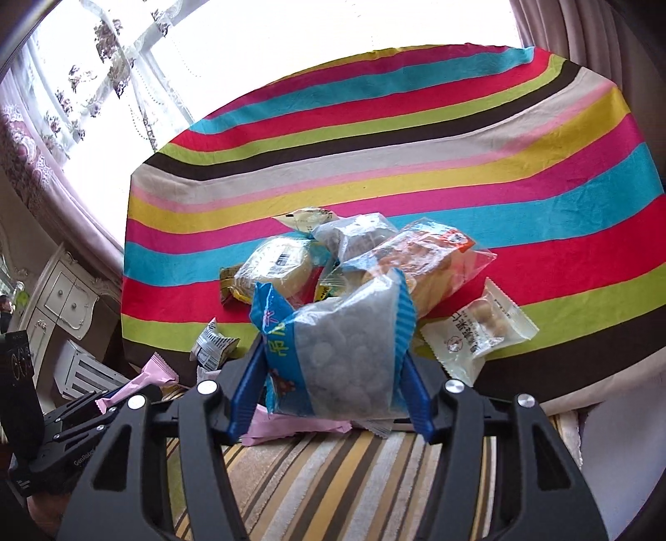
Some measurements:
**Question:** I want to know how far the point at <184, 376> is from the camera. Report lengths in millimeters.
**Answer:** The point at <184, 376> sits about 258 millimeters away.

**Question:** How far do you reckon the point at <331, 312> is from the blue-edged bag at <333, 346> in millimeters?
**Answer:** Just about 14 millimeters.

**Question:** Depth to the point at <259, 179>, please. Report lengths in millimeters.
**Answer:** About 437 millimeters from the camera.

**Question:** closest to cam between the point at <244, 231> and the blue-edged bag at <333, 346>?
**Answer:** The blue-edged bag at <333, 346> is closer to the camera.

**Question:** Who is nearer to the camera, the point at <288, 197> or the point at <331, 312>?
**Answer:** Closer: the point at <331, 312>

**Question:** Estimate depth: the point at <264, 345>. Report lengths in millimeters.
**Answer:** Maybe 102 millimeters.

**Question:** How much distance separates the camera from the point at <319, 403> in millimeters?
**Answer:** Roughly 106 millimeters from the viewpoint.

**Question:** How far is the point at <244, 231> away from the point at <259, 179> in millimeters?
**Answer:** Just about 120 millimeters.

